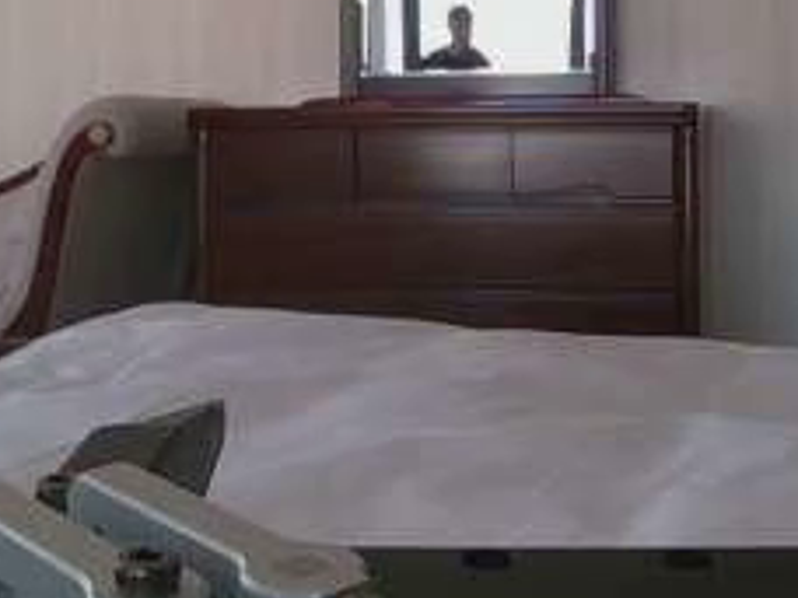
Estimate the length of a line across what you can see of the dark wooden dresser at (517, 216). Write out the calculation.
Actual size ≈ 111.9 cm
Edges: (201, 216), (698, 216)
Apparent size = 698 - 201 = 497 px
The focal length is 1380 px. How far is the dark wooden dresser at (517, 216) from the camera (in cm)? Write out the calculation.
Depth = focal length × actual size / apparent size = 1380 × 111.9 / 497 = 310.7 cm
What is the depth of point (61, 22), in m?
3.721
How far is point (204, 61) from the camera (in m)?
3.633
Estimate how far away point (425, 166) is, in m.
3.012
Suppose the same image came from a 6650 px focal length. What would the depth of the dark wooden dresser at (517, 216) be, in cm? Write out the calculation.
Depth = focal length × actual size / apparent size = 6650 × 111.9 / 497 = 1497.3 cm
